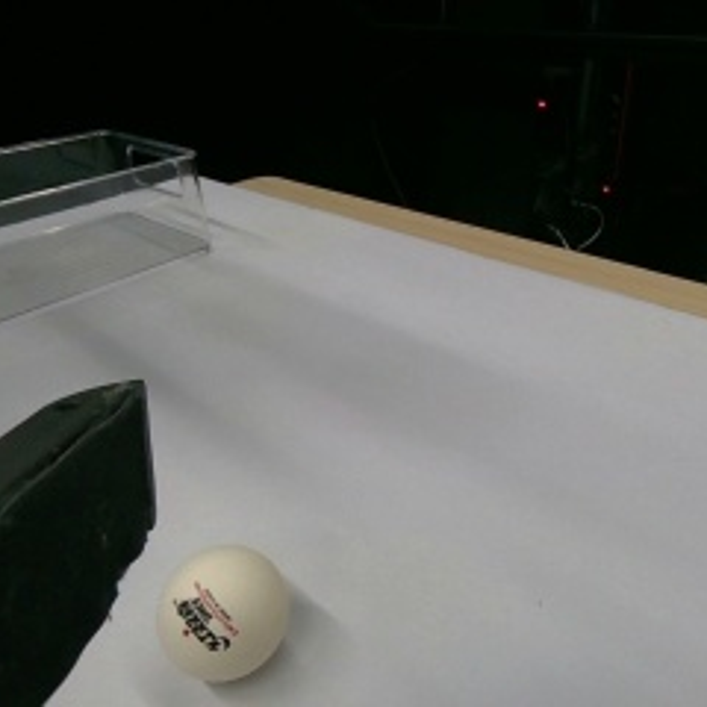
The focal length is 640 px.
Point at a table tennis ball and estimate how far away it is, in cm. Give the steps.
Pixel: (225, 605)
Opposite edges: (180, 570), (267, 658)
Size in pixels = √((267 - 180)² + (658 - 570)²) = 124 px
Actual size ≈ 3.7 cm
Depth = focal length · actual size / size in pixels = 640 · 3.7 / 124 = 19.1 cm
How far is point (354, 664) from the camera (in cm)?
20.8
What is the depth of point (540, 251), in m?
0.56
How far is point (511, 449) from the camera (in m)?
0.30
